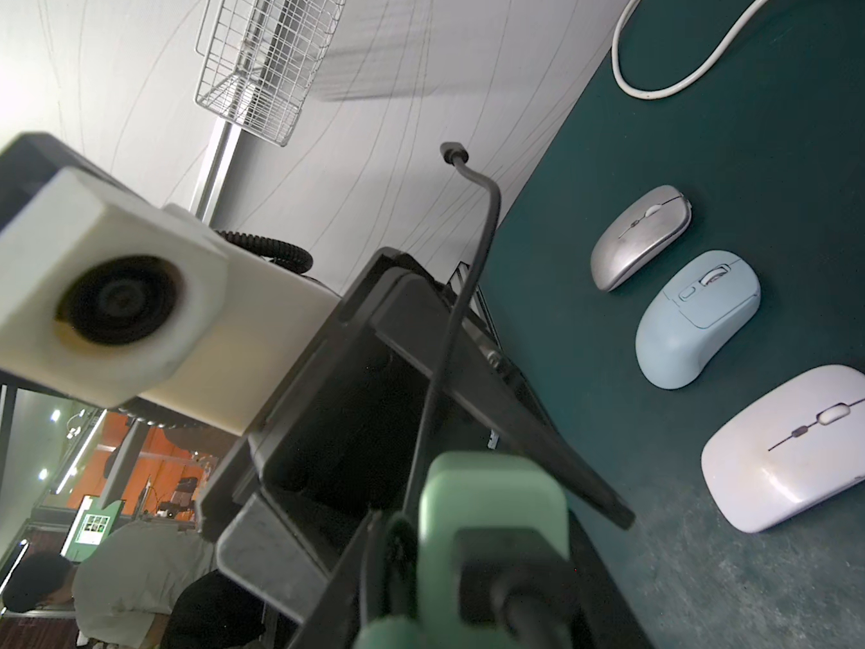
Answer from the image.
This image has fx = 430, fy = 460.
From the camera, how far is the white wireless mouse at [822, 432]? -> The camera is 9.5 inches from the white wireless mouse at [822, 432].
What's the minimum gripper opening that fits around the silver-grey mouse at [651, 223]? -> Maybe 2.1 inches.
Could you figure out which of the silver-grey mouse at [651, 223] and the pale blue mouse at [707, 301] is farther away? -> The more distant is the silver-grey mouse.
